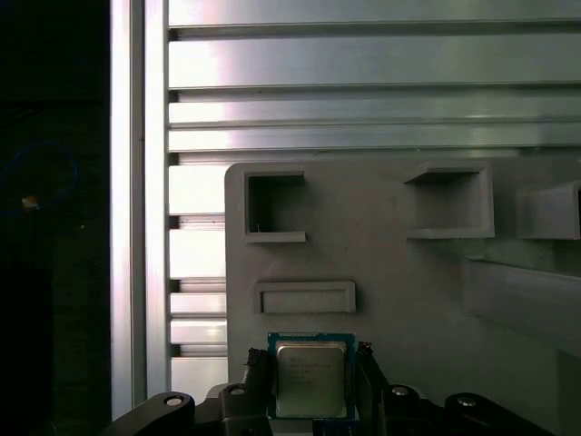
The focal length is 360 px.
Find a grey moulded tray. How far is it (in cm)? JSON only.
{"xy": [450, 191], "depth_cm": 21.0}
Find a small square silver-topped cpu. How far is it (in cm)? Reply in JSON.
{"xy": [311, 367], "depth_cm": 14.7}
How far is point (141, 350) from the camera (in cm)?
22.5
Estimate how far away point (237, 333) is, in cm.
21.5
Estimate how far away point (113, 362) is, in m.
0.223
